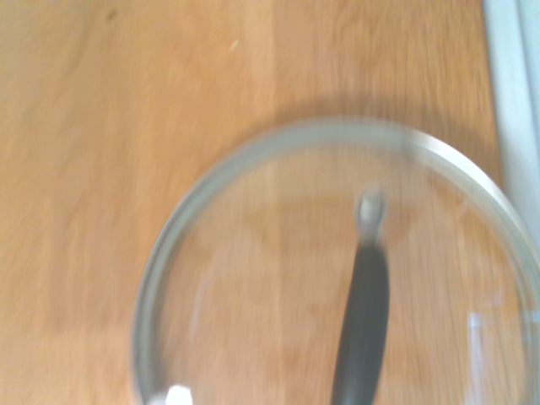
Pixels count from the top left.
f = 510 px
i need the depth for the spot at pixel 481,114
About 24.5 centimeters.
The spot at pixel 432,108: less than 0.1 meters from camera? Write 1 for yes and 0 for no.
0
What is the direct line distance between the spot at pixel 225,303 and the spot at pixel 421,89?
Somewhere around 14.1 centimeters.
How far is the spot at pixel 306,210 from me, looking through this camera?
Estimated at 25.4 centimeters.
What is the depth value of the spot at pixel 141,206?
I'd say 25.1 centimeters.
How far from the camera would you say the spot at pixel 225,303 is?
Looks like 25.3 centimeters.
